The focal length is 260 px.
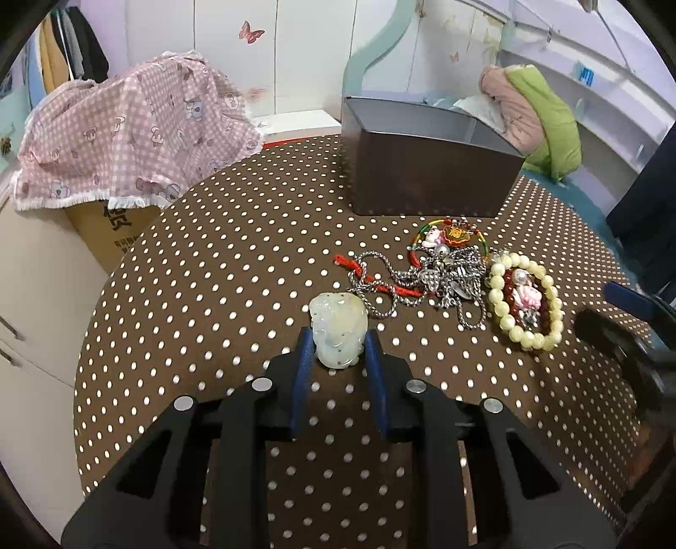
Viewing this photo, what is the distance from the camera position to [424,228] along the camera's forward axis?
17.1cm

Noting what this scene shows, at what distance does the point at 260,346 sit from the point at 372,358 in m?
0.061

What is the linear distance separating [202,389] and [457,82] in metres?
1.958

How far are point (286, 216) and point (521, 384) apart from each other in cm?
19.7

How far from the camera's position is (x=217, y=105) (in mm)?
789

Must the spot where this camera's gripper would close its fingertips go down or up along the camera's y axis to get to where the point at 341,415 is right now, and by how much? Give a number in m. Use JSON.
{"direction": "down", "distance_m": 0.032}

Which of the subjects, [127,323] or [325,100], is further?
[325,100]

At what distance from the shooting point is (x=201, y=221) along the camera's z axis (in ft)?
0.597

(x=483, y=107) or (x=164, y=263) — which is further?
(x=483, y=107)

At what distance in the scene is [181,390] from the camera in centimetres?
10.5

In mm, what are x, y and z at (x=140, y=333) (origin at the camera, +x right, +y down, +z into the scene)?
(-120, 38, 121)

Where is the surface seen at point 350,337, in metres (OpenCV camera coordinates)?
(0.005, 0.030, 0.116)

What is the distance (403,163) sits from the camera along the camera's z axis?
0.521ft

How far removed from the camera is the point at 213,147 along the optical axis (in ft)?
2.821

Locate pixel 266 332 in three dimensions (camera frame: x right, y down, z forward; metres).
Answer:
(-0.038, 0.032, 0.131)

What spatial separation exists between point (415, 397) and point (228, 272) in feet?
0.428

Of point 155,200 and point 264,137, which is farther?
point 264,137

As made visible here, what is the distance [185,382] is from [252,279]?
0.240 feet

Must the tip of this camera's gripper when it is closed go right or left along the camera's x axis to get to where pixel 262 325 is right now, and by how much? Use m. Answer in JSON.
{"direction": "left", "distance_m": 0.041}

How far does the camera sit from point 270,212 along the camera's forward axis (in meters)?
0.191

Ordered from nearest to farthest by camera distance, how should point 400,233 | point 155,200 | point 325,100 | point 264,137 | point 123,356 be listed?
1. point 123,356
2. point 400,233
3. point 155,200
4. point 264,137
5. point 325,100

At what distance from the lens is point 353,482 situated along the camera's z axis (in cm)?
8.7

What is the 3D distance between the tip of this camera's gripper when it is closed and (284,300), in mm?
38

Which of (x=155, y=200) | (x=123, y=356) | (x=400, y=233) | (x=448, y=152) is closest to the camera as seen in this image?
(x=123, y=356)

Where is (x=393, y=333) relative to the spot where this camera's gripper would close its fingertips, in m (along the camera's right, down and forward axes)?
(0.030, -0.002, 0.005)

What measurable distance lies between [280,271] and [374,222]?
3.13 inches

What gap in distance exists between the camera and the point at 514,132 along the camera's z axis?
0.882 m
